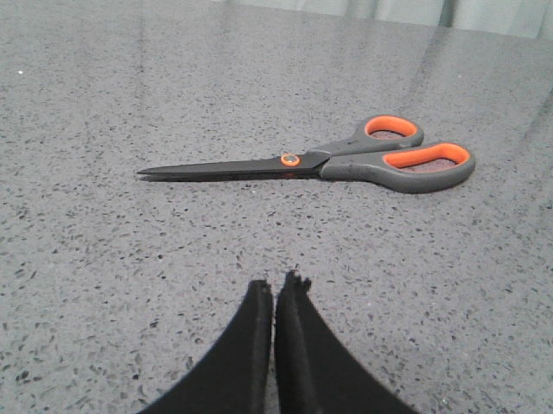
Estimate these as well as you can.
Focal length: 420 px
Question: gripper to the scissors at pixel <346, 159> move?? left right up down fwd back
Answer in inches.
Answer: Right: 1.7 inches, then up: 0.1 inches, then forward: 5.5 inches

